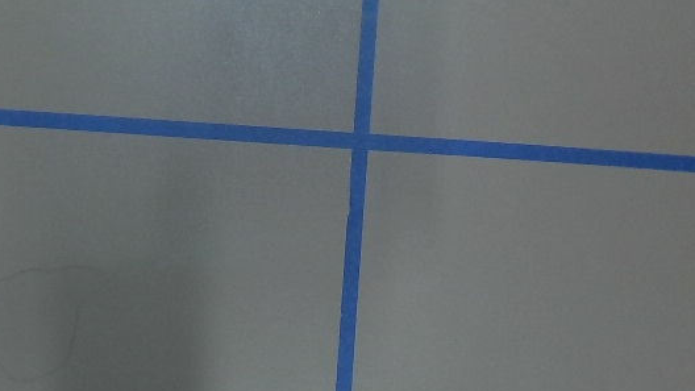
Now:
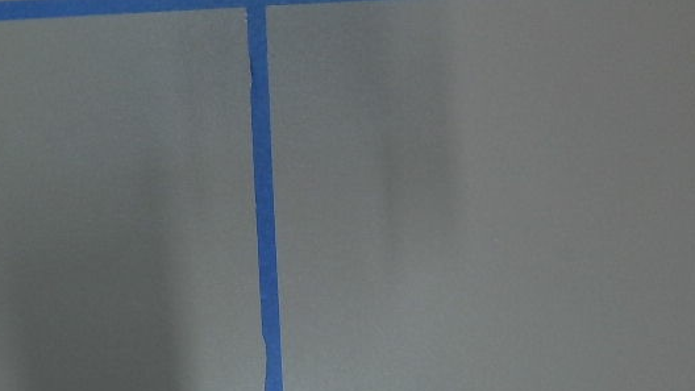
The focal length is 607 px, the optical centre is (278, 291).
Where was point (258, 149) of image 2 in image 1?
[348, 267]
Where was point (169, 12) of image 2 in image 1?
[286, 145]
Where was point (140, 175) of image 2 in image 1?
[244, 277]
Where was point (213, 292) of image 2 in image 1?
[295, 385]
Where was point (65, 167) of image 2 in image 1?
[180, 263]
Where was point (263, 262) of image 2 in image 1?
[342, 364]
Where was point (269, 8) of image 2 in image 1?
[371, 152]
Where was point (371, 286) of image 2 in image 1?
out of view
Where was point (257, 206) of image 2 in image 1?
[342, 314]
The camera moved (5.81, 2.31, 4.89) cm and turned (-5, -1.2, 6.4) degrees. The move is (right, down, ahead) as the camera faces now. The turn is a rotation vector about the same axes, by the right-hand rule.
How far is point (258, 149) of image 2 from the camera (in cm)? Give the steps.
Match in image 1: (348, 267)
Lens distortion: small
With the camera's turn undone = (348, 267) rotated by (5, 1.2, -6.4) degrees = (355, 205)
Shift in x = 355 − 258 = 97 px
Pixels from centre = 355 − 278 = 77 px
Depth = (focal length × move right − pixels from centre × move ahead) / shift = (607 × 5.81 − 77 × 4.89) / 97 = (3526.67 − 376.53) / 97 = 3150.14 / 97 = 32.5 cm
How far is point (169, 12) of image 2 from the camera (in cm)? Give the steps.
Match in image 1: (286, 145)
Lens distortion: small
With the camera's turn undone = (286, 145) rotated by (5, 1.2, -6.4) degrees = (279, 87)
Shift in x = 279 − 169 = 110 px
Pixels from centre = 279 − 278 = 1 px
Depth = (focal length × move right − pixels from centre × move ahead) / shift = (607 × 5.81 − 1 × 4.89) / 110 = (3526.67 − 4.89) / 110 = 3521.78 / 110 = 32.0 cm
